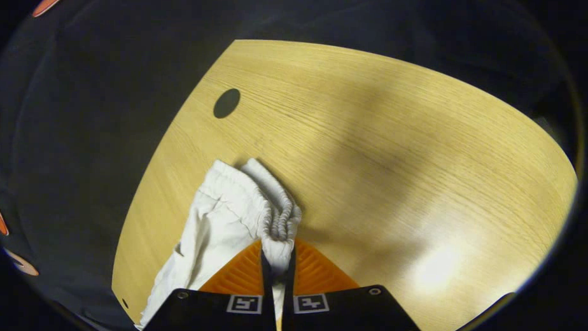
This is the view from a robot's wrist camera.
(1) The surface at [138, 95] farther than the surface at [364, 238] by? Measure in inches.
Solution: Roughly 5.3 in farther from the camera.
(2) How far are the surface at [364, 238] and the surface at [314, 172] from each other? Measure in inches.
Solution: Looks like 3.0 in.
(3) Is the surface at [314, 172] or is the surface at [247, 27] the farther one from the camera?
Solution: Probably the surface at [247, 27].
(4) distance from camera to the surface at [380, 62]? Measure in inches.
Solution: 7.1 in, roughly.
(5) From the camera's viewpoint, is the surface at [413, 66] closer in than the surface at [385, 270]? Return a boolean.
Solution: False
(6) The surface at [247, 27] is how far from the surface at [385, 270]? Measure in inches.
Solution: Approximately 19.9 in.
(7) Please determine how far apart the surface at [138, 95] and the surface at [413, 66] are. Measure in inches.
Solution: Straight line: 16.8 in.
